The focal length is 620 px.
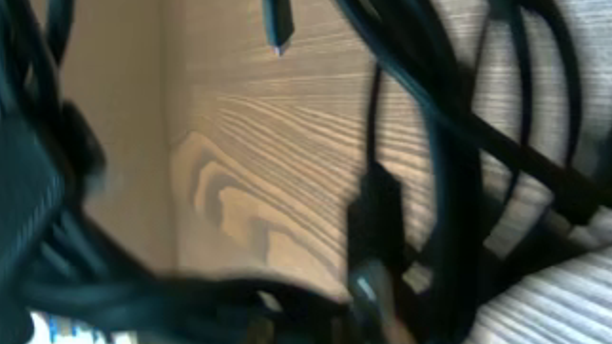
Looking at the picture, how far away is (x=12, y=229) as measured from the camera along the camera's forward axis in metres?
0.103

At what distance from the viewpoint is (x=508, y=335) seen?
301 mm

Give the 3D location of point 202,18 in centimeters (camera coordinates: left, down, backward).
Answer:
(11.1, -16.5, -64.7)

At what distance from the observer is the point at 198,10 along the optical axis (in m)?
0.658

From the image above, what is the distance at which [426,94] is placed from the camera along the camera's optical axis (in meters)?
0.105

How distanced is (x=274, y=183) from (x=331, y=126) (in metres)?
0.120

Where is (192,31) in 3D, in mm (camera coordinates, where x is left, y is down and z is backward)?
(128, -160, -687)

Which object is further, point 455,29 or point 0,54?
point 455,29

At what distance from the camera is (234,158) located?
0.614 meters

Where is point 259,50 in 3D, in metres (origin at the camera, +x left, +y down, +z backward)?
(0.040, -0.105, -0.526)

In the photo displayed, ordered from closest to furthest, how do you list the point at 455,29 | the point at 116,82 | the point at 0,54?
the point at 0,54 → the point at 455,29 → the point at 116,82

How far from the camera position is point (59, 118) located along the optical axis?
0.105 m

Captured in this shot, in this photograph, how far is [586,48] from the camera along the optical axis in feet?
0.781

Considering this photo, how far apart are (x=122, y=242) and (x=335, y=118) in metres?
0.516

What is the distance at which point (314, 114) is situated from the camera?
45.0 centimetres

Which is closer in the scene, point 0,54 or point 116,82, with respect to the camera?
point 0,54

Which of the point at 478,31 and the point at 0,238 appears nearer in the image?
the point at 0,238

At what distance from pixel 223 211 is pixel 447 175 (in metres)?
0.569

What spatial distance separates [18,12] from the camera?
0.311 feet

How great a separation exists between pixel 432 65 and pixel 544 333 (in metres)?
0.216

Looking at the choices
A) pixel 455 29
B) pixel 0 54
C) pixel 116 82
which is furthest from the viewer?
pixel 116 82

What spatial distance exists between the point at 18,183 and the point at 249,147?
1.548ft

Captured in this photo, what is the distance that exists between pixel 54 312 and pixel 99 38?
2.350 feet
